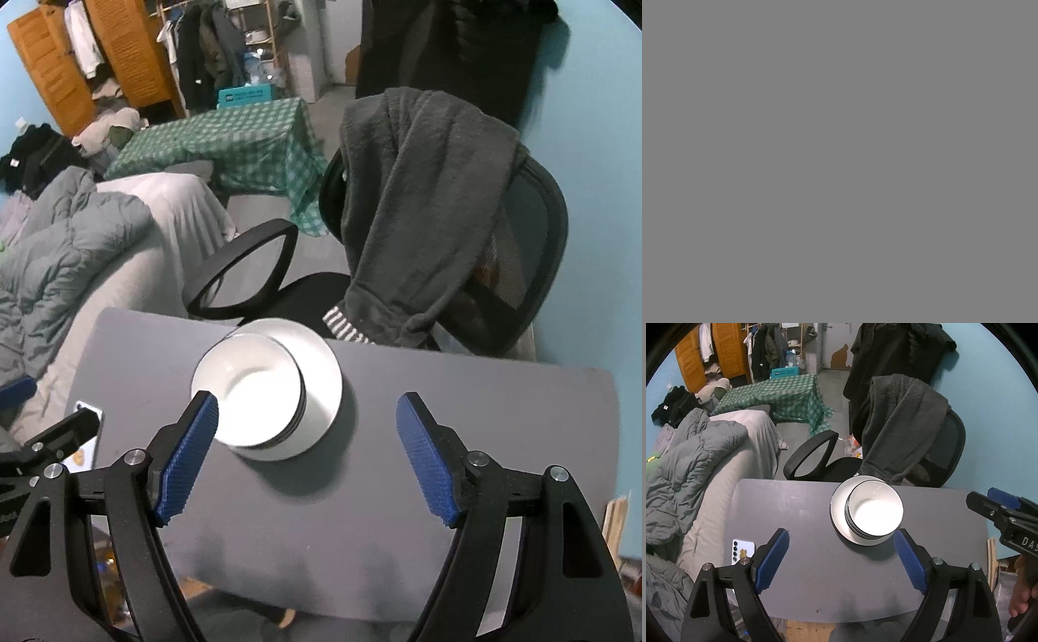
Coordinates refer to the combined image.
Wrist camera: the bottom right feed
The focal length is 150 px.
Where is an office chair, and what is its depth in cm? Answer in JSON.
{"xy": [947, 440], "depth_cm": 40.9}
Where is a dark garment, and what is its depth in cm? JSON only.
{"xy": [901, 420], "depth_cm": 46.1}
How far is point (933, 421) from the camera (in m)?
0.397
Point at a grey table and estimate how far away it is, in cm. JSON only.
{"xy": [798, 509], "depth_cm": 36.9}
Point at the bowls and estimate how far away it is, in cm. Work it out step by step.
Pixel: (875, 510)
Endpoints: (852, 531), (894, 489)
Apparent span = √((894 − 852)² + (531 − 489)²) = 59 px
True span ≈ 11.8 cm
Depth = focal length × true span ÷ apparent span = 150 × 11.8 ÷ 59 = 30.0 cm
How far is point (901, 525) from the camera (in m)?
0.375
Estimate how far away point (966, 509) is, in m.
0.417
